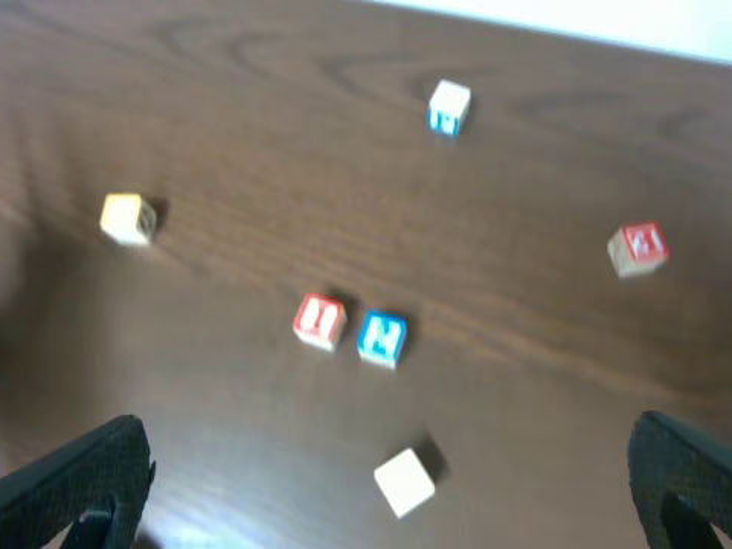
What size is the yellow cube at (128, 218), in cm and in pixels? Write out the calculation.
Actual size ≈ 4.4 cm
Edges: (128, 194), (128, 244)
Size in the image = 244 - 194 = 50 px
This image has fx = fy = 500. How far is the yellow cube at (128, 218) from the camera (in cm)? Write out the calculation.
Distance = focal length × actual size / size in the image = 500 × 4.4 / 50 = 44.0 cm
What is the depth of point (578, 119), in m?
0.47
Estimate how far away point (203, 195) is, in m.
0.45
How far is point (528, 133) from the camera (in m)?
0.46
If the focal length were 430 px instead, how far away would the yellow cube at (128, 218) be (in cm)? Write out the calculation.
Distance = focal length × actual size / size in the image = 430 × 4.4 / 50 = 37.8 cm
